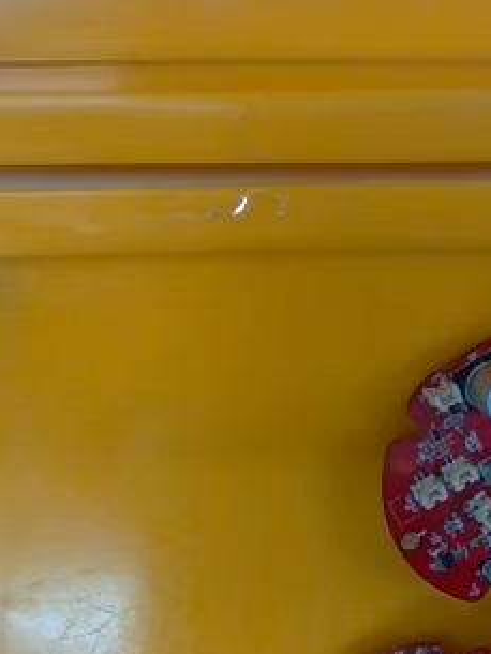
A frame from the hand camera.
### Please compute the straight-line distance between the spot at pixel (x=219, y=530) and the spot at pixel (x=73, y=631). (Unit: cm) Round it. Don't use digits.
seven centimetres

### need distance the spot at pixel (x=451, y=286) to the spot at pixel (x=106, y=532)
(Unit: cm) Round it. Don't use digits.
fourteen centimetres

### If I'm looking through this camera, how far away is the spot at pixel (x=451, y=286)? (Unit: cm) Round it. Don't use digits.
twenty-six centimetres

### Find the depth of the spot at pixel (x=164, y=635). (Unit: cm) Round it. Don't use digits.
thirty centimetres

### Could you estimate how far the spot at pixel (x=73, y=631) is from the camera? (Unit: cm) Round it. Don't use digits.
twenty-nine centimetres

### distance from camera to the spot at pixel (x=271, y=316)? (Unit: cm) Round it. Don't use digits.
twenty-six centimetres

